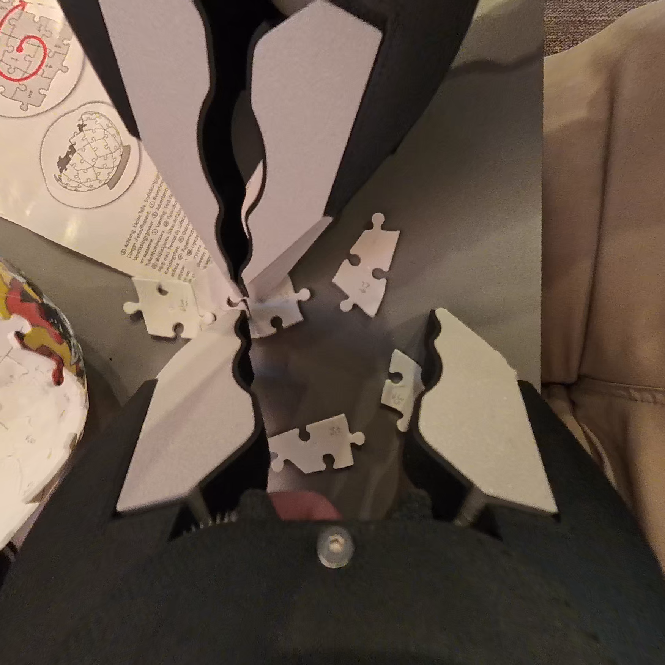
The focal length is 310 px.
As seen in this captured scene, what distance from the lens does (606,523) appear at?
0.054 meters

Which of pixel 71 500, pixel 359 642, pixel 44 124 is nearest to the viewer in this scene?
pixel 359 642

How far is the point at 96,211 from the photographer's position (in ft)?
0.487

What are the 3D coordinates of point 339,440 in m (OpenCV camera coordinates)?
(0.004, 0.050, 0.141)

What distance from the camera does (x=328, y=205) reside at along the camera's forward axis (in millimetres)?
86

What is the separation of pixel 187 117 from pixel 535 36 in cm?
16.6

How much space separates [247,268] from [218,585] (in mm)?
91

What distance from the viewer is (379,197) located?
143 millimetres

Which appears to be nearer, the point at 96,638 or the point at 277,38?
the point at 96,638

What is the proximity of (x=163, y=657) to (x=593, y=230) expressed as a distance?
0.732 ft

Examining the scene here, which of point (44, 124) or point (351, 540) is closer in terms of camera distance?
point (351, 540)

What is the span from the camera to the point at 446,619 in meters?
0.041

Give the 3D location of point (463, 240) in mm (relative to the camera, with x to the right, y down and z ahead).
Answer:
(61, -43, 141)

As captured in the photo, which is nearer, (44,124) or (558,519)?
(558,519)

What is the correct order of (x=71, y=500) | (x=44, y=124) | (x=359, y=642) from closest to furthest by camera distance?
(x=359, y=642), (x=71, y=500), (x=44, y=124)

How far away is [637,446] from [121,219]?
0.924 ft

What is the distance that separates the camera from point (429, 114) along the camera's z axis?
0.468ft

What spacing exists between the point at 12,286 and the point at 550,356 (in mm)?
258

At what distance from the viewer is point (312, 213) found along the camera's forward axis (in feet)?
0.291

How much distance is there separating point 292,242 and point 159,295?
3.40 inches

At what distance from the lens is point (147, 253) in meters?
0.148

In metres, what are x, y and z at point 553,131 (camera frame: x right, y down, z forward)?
(0.126, -0.115, 0.172)

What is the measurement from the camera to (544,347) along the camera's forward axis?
0.632 ft
